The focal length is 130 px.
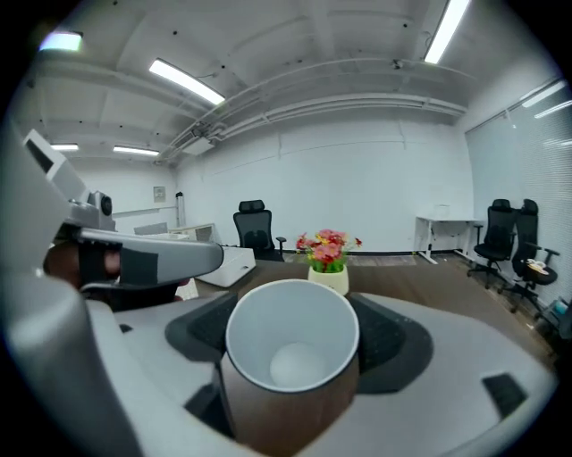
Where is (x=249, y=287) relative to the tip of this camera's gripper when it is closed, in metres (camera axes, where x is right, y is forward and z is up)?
(-0.139, 0.317, -0.152)

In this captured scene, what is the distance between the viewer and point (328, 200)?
2445 mm

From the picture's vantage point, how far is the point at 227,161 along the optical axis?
3.085 m

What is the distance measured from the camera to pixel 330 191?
7.887 ft

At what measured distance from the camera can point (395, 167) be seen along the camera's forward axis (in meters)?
1.922

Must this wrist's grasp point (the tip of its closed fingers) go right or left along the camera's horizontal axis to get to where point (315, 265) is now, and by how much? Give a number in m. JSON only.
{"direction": "right", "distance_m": 0.073}

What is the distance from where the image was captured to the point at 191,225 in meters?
4.041

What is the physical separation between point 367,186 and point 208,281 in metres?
2.563

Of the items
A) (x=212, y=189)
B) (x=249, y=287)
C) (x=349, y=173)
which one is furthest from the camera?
(x=212, y=189)

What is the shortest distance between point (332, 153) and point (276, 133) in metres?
1.292

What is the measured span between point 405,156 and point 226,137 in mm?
3629

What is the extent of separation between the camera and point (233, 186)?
3130 millimetres

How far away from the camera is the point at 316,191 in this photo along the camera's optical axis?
248.9 cm

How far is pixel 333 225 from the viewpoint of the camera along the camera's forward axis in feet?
8.181

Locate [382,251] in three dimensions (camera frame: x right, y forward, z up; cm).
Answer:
(169.8, 224.3, -44.7)

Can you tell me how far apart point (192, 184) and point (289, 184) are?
3.443 m

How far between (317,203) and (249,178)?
5.484 feet

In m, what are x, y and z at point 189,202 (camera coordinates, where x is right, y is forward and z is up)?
(-3.502, 3.899, 0.868)

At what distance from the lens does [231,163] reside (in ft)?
10.008

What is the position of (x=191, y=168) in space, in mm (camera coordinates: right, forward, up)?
(-3366, 3658, 1983)

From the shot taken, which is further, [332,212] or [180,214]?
[180,214]

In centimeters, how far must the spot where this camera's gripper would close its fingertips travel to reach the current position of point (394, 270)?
53.2

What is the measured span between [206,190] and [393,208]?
466.2 cm

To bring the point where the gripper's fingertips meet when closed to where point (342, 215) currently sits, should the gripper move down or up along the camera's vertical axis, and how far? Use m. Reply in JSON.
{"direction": "up", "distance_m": 0.276}

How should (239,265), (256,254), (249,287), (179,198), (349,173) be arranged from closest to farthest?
1. (249,287)
2. (239,265)
3. (256,254)
4. (349,173)
5. (179,198)

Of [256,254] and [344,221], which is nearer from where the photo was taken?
[256,254]

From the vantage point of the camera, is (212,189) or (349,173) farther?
(212,189)
